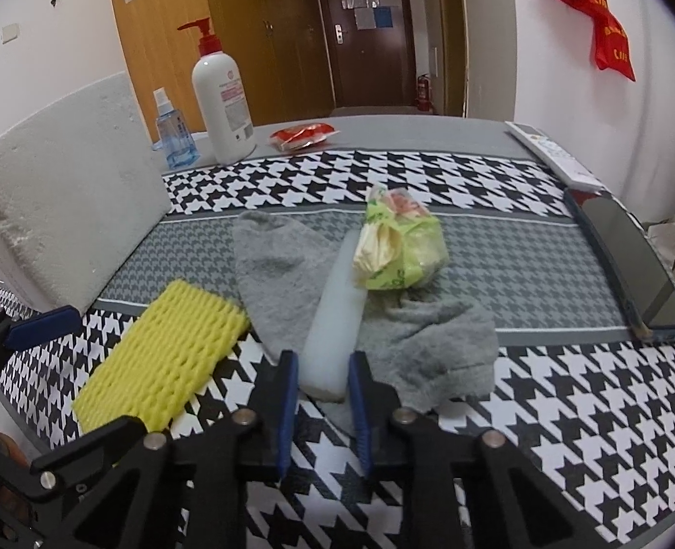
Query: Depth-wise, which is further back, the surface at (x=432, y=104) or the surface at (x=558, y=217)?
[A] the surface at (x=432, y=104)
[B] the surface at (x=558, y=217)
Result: [A] the surface at (x=432, y=104)
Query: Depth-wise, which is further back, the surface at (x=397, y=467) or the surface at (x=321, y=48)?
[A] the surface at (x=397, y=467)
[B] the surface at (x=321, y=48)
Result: [B] the surface at (x=321, y=48)
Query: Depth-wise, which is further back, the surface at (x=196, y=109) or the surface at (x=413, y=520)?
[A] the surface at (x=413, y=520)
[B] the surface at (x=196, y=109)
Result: [B] the surface at (x=196, y=109)
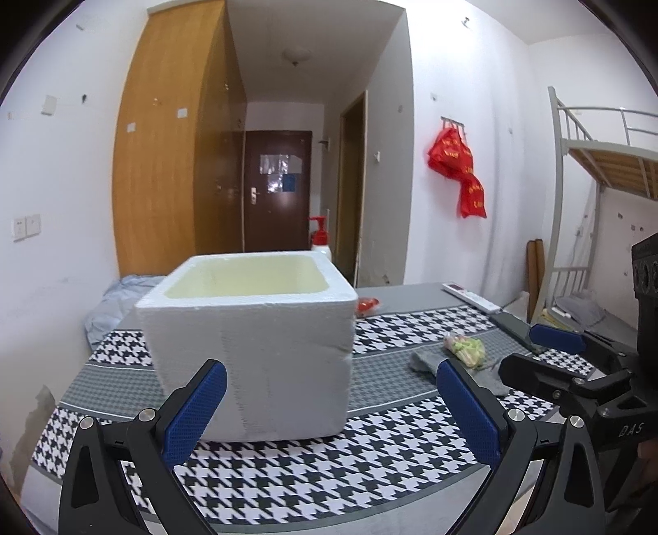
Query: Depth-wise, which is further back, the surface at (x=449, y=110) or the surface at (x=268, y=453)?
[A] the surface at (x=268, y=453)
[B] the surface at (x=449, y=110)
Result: [B] the surface at (x=449, y=110)
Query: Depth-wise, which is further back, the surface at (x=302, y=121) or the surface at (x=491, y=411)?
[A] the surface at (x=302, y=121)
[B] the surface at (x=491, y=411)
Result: [A] the surface at (x=302, y=121)
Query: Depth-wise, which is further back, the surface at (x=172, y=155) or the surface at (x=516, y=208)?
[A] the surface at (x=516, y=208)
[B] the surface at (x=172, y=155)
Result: [A] the surface at (x=516, y=208)
